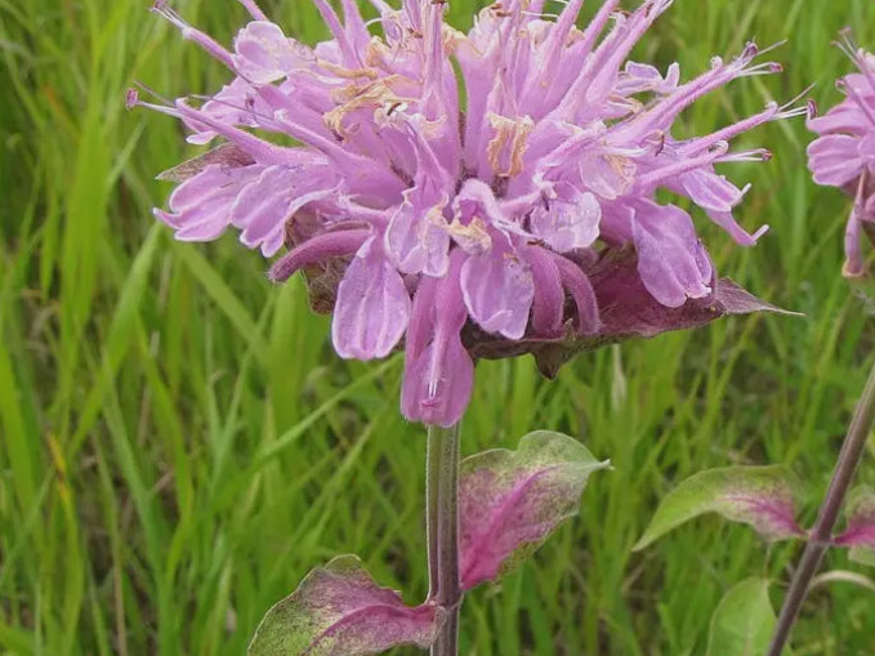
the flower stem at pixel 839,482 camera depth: 0.239 m
